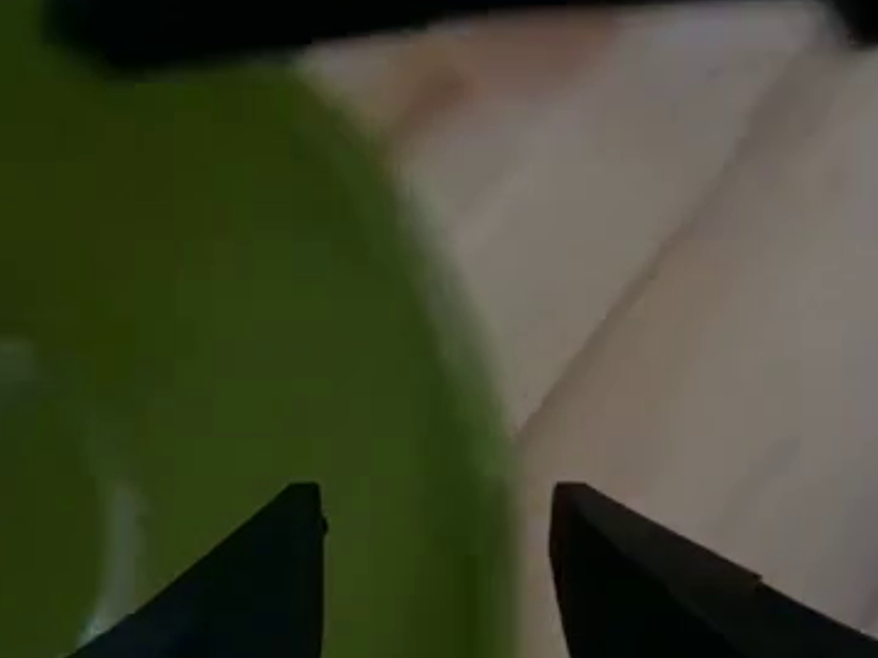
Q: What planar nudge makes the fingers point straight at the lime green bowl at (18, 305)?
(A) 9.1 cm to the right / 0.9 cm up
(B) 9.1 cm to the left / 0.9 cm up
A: (B) 9.1 cm to the left / 0.9 cm up
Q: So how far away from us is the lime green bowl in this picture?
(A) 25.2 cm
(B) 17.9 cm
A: (B) 17.9 cm
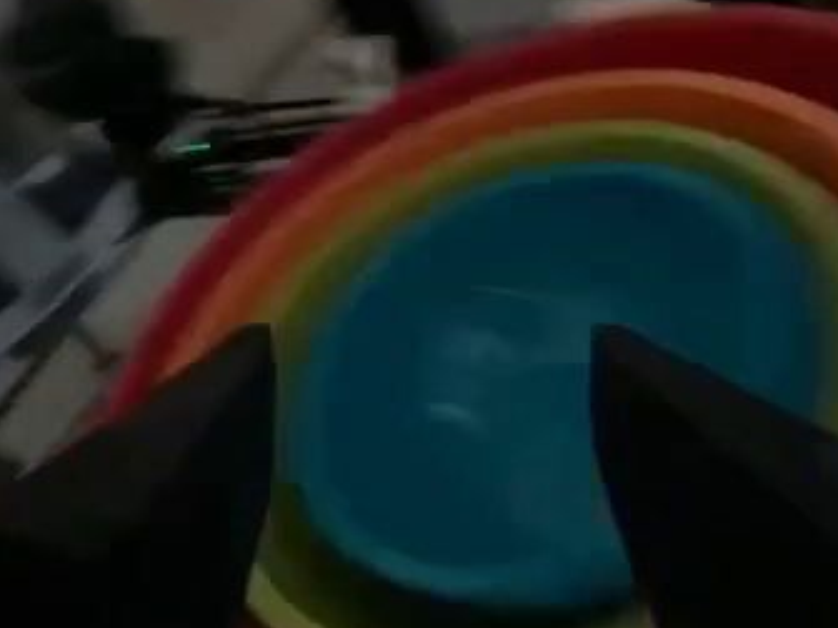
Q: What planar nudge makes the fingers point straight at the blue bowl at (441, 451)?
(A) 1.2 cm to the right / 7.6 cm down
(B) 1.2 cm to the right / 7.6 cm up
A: (A) 1.2 cm to the right / 7.6 cm down
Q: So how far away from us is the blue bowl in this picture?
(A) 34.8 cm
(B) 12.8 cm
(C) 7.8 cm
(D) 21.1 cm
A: (D) 21.1 cm
